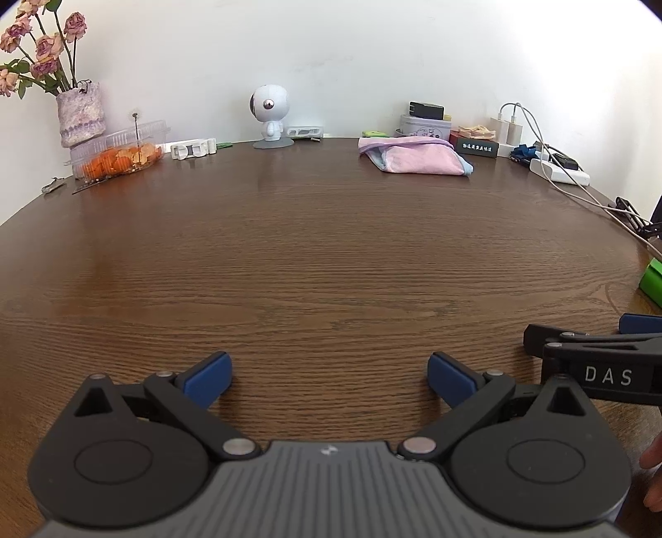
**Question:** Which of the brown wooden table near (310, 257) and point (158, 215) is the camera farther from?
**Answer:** Point (158, 215).

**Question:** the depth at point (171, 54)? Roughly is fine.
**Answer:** About 515 millimetres.

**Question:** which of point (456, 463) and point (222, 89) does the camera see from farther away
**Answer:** Point (222, 89).

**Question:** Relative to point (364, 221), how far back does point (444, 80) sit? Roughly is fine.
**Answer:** About 275 millimetres.

